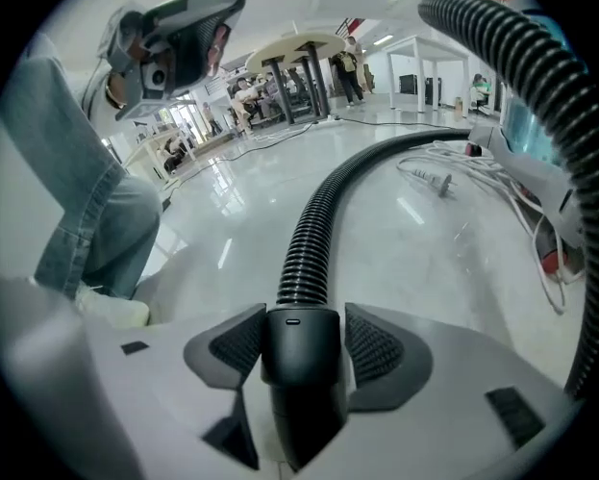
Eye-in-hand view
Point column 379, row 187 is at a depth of 233mm.
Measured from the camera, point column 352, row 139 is 464mm away.
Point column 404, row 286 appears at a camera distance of 124mm.
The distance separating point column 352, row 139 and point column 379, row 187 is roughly 369mm.
